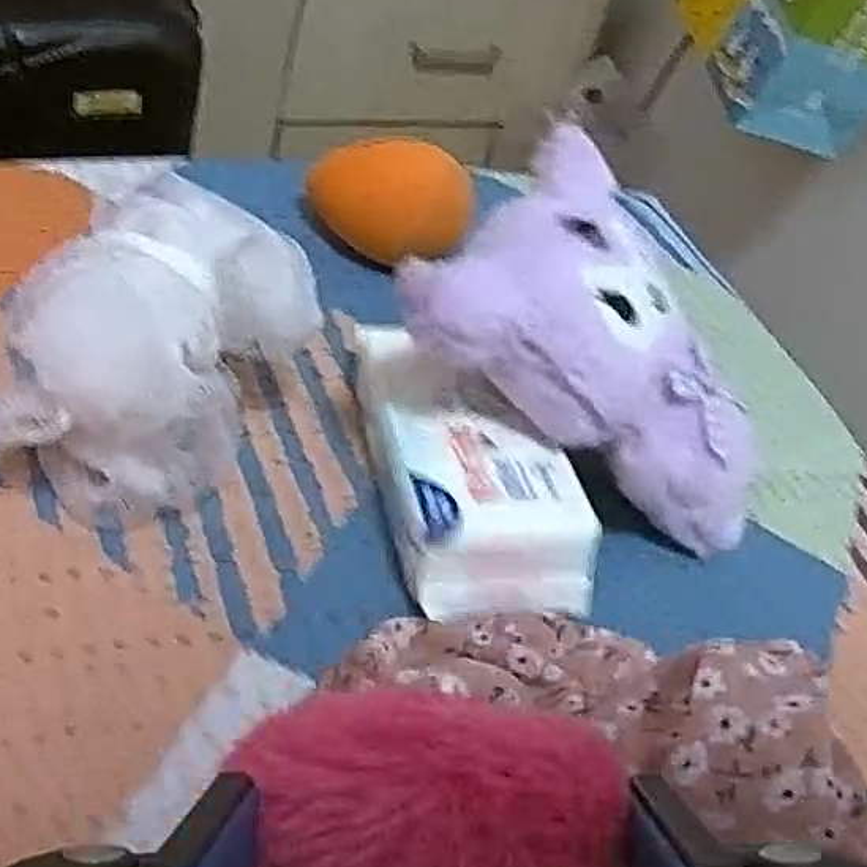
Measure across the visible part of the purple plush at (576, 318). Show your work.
Physical span ≈ 9.7 cm
Endpoints: (483, 218), (747, 503)
Span in the image = sqrt((747 - 483)^2 + (503 - 218)^2) = 388 px
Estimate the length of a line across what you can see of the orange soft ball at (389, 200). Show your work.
Physical span ≈ 5.0 cm
Endpoints: (316, 222), (473, 176)
Span in the image = sqrt((473 - 316)^2 + (222 - 176)^2) = 164 px
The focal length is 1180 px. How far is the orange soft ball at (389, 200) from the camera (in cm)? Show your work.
Depth = focal length * physical span / span in the image = 1180 * 5.0 / 164 = 36.0 cm
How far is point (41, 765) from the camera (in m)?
0.21
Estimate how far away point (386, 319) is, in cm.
34.3
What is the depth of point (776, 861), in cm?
11.3
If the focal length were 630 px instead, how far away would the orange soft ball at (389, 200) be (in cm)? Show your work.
Depth = focal length * physical span / span in the image = 630 * 5.0 / 164 = 19.2 cm
